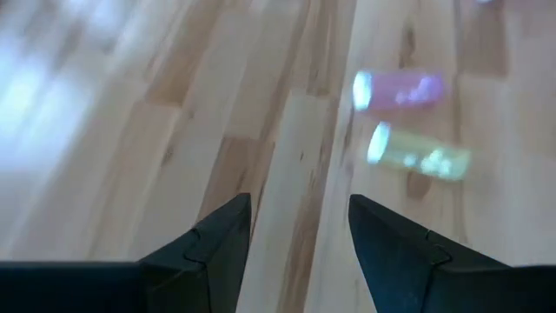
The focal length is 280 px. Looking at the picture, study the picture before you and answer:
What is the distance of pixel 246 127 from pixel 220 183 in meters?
0.05

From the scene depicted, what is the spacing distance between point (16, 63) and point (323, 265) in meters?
0.34

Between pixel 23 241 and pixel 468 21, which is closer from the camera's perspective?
pixel 23 241

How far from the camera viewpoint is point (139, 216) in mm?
205

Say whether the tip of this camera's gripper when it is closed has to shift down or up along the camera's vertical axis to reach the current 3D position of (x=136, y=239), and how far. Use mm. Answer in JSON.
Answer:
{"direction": "down", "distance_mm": 38}

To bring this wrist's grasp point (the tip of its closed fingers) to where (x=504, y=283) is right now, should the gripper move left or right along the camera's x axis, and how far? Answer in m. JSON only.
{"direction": "right", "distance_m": 0.025}

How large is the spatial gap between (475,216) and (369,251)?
0.14 meters

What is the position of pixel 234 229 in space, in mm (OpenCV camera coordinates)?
(-12, 19, 76)

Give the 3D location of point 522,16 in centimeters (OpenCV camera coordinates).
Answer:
(21.4, -12.6, 24.6)

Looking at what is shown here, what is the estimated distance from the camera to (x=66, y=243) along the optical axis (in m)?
0.20

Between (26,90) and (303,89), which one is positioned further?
(26,90)

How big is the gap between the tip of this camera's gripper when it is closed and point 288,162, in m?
0.10

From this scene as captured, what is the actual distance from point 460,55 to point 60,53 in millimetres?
371

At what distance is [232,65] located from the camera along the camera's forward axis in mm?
251

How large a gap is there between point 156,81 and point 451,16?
0.27m

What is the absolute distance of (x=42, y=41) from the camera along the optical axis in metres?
0.28

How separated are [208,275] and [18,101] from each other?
308 mm

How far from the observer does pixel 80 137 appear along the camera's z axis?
234 mm

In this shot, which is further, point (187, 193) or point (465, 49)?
point (465, 49)

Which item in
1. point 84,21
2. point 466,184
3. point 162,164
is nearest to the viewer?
point 466,184

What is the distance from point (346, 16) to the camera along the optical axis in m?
0.26

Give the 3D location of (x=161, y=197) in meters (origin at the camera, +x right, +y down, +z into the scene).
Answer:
(-0.089, 0.029, 0.209)

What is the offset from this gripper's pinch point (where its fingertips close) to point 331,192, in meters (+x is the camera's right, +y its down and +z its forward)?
(0.027, 0.005, 0.092)

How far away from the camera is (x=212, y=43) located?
263 millimetres

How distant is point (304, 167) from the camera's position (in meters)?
0.21

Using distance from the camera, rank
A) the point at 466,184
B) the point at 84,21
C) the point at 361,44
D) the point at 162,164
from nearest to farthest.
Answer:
the point at 466,184
the point at 162,164
the point at 361,44
the point at 84,21

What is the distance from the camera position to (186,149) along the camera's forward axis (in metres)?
0.22
